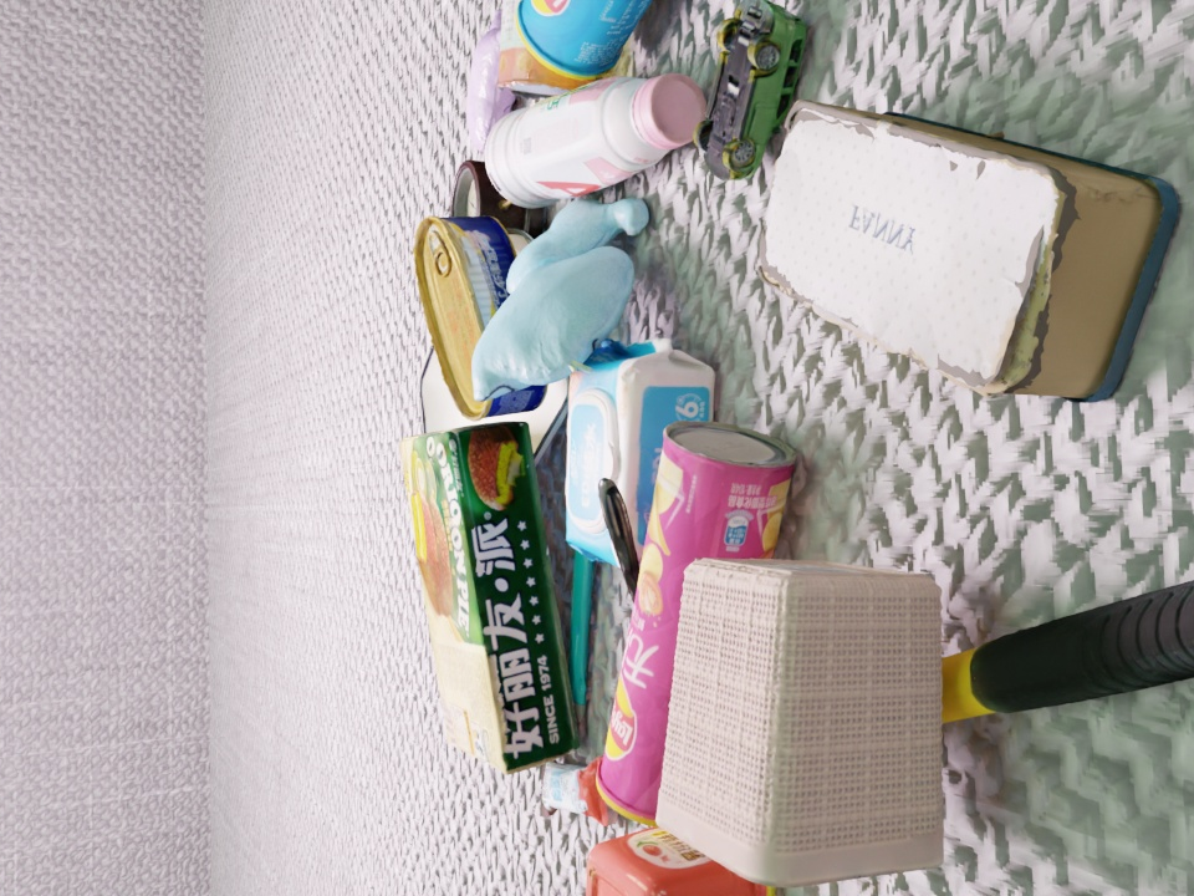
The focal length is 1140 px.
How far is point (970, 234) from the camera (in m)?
0.42
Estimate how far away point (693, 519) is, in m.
0.57
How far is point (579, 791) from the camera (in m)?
0.78
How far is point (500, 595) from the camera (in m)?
0.79
